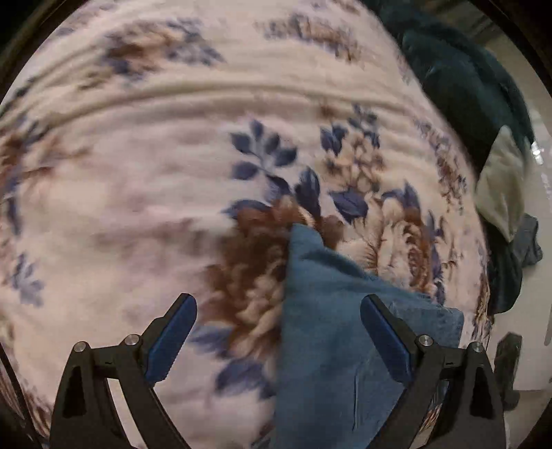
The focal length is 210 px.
**Question:** How do point [155, 294] and point [305, 209] compare, which is closer to the camera?
**Answer:** The nearer one is point [155, 294].

**Question:** distance from camera to point [269, 326] in cm?
**Answer:** Around 16.9 cm.

**Question:** Is it the case that point [356, 121] lies farther from the camera than point [132, 241]? Reply YES or NO.
**Answer:** YES

